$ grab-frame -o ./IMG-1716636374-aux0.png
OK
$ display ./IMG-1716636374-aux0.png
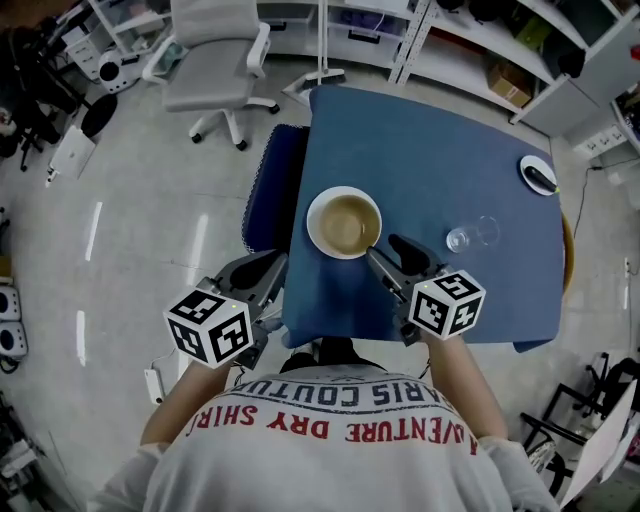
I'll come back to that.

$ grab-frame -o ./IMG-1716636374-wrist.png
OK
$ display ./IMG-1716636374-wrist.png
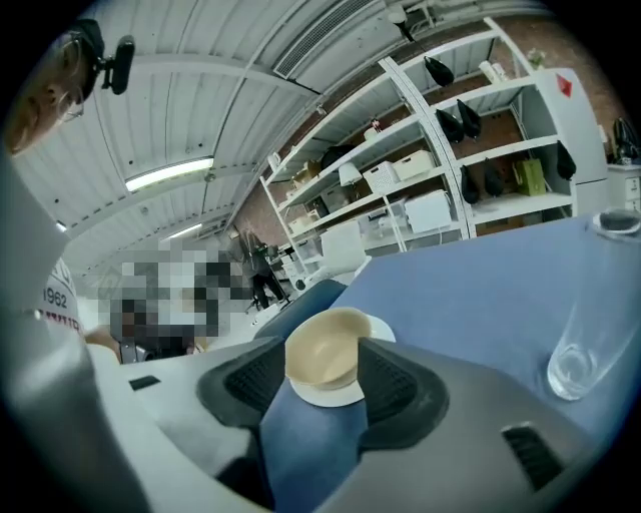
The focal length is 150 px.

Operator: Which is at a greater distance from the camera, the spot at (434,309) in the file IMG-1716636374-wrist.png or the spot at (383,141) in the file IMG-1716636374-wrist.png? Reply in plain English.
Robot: The spot at (383,141) in the file IMG-1716636374-wrist.png is the farther one.
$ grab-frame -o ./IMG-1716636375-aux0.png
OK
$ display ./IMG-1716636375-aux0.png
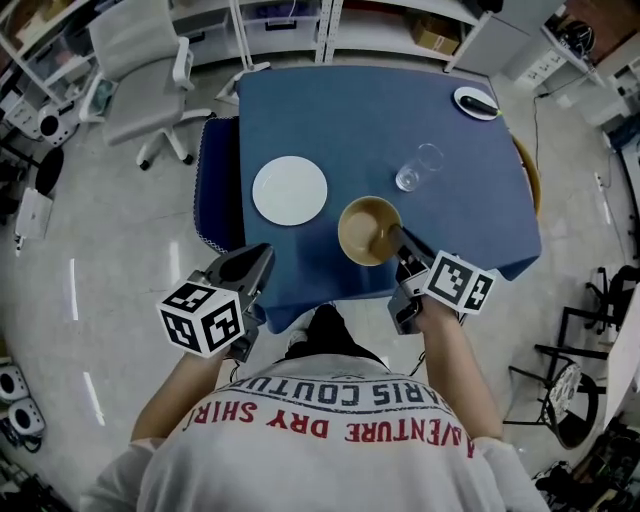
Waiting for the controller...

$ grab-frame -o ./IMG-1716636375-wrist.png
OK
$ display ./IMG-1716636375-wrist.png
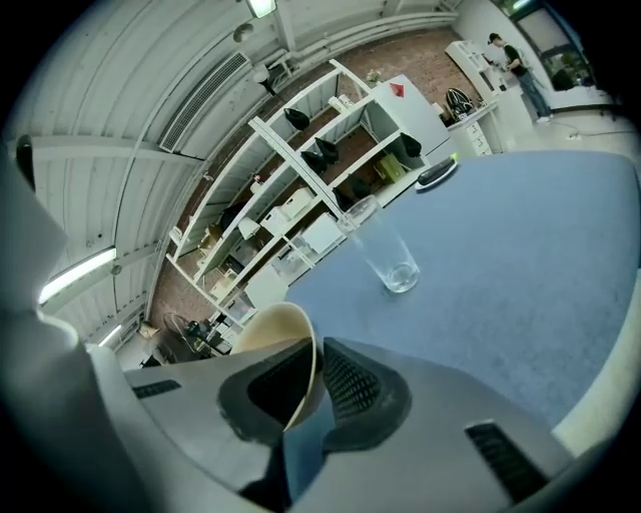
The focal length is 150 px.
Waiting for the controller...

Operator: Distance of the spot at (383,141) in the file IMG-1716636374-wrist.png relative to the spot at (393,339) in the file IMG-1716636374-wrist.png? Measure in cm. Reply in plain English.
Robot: The distance is about 139.4 cm.
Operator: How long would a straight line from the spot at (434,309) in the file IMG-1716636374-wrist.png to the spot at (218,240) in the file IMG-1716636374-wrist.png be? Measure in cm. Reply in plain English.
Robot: I get 552.6 cm.
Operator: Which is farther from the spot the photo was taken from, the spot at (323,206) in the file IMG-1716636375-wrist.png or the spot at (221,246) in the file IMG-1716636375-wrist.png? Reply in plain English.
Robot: I'd go with the spot at (323,206) in the file IMG-1716636375-wrist.png.
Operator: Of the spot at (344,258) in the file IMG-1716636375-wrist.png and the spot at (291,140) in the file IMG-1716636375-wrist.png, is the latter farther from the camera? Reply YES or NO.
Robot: YES
